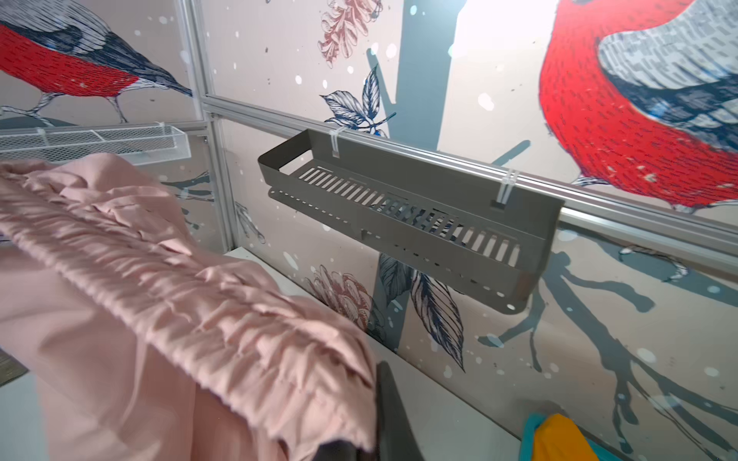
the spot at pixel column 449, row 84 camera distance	36.8 centimeters
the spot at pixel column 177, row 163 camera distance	69.3 centimeters
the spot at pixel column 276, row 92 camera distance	56.5 centimeters
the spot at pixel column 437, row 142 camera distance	40.4 centimeters
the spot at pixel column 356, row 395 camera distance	7.6 centimeters
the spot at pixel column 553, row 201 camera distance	28.9 centimeters
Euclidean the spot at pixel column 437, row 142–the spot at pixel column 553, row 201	17.9 centimeters
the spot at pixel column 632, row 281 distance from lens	31.7 centimeters
